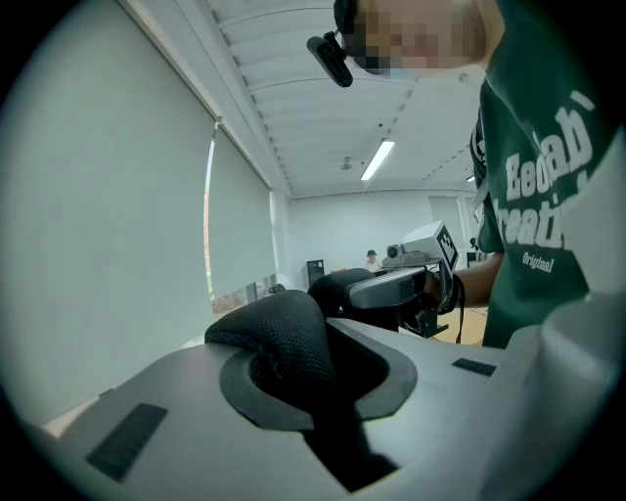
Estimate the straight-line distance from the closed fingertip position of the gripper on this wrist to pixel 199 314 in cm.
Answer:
115.4

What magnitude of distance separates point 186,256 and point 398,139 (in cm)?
346.1

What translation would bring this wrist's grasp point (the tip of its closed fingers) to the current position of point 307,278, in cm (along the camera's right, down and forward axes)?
(-16.0, 81.9, 394.2)

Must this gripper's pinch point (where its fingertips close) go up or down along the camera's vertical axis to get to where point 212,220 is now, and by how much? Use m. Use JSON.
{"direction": "up", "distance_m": 0.284}

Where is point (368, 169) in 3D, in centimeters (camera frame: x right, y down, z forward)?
(105.1, -147.7, 253.2)

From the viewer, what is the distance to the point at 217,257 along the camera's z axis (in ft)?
3.787

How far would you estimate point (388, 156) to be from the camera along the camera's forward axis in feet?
8.842

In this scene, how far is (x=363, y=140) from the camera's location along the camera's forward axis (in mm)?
2234

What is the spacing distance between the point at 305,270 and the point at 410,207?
12.364 feet

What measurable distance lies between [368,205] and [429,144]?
228.5 centimetres

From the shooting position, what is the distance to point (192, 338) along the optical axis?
27.56 inches

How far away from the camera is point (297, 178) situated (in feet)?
11.449

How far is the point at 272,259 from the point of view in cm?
271.7

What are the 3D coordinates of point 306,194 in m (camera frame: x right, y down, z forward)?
(-0.186, -1.530, 4.118)

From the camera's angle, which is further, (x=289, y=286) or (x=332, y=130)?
(x=289, y=286)

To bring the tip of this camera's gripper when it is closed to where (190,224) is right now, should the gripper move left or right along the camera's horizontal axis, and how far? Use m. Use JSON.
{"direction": "left", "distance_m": 0.881}

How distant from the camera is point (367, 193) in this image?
13.687 feet

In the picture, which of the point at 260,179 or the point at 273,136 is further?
the point at 260,179

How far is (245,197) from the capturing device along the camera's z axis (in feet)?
6.077

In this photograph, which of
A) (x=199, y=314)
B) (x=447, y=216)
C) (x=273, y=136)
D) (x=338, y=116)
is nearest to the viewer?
(x=199, y=314)

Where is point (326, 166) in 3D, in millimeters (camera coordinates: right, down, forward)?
(295, -1806, 3071)

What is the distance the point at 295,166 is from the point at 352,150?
1.227 m

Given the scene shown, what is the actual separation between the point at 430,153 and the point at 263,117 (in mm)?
3459

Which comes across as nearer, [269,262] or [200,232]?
[200,232]

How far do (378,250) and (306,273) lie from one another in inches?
84.26

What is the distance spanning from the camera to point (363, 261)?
13.238ft

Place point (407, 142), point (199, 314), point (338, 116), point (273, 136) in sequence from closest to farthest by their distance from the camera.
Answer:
1. point (199, 314)
2. point (338, 116)
3. point (273, 136)
4. point (407, 142)
